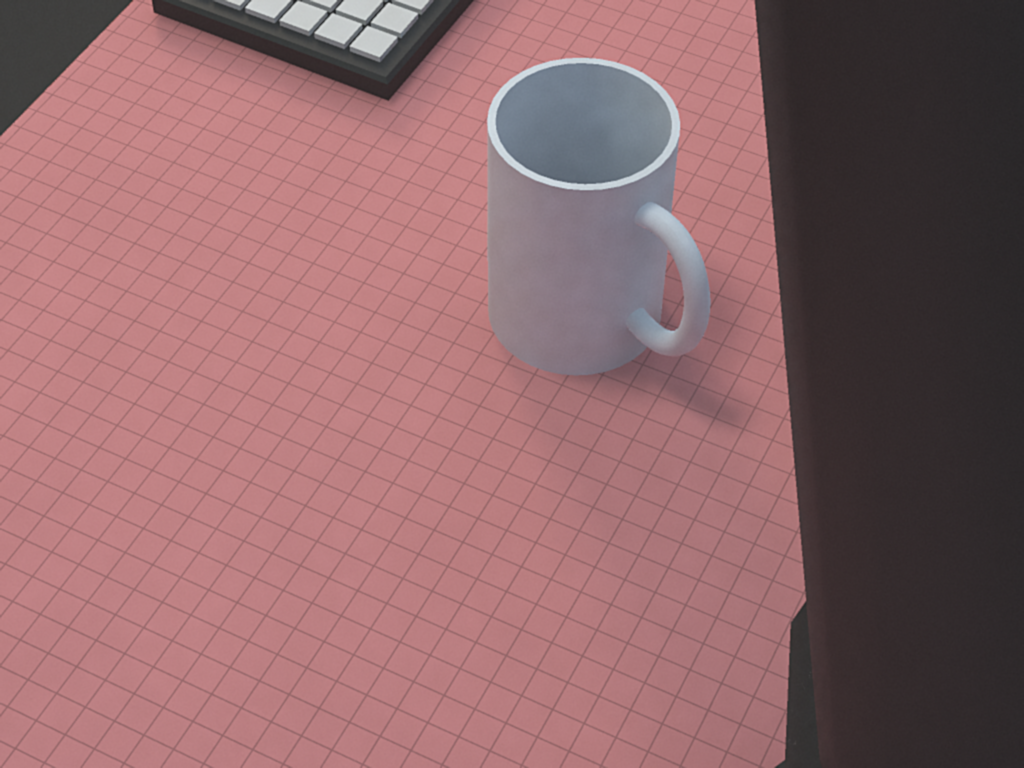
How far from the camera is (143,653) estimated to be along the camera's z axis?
696 millimetres

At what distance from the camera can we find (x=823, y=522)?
410mm

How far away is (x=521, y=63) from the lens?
35.46 inches

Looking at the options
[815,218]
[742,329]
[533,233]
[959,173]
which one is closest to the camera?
[959,173]

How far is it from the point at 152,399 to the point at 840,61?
0.510 metres

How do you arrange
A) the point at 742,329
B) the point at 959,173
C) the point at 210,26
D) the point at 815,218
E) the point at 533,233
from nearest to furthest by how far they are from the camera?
the point at 959,173 < the point at 815,218 < the point at 533,233 < the point at 742,329 < the point at 210,26

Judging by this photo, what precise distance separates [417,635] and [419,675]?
0.017 m

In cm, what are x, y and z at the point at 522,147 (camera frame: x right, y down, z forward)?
(0.4, -9.4, 76.5)

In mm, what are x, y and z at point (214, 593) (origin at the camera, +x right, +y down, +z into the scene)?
(-110, 78, 712)

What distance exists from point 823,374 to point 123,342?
0.473 m

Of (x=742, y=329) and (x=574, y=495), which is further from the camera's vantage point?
(x=742, y=329)

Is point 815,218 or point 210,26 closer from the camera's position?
point 815,218

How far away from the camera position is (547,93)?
75.1cm

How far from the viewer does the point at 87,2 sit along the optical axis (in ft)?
6.087

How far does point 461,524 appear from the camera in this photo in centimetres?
73.3

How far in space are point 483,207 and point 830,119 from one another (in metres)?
0.530

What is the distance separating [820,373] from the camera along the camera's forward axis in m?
0.371

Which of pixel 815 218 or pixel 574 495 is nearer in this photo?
pixel 815 218

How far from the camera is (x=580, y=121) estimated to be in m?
0.766

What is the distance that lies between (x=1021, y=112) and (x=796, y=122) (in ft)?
0.137

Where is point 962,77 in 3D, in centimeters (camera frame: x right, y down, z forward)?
(6.8, -4.6, 29.1)

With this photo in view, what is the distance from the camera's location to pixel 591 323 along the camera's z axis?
2.481ft

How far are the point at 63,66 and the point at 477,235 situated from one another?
1073mm
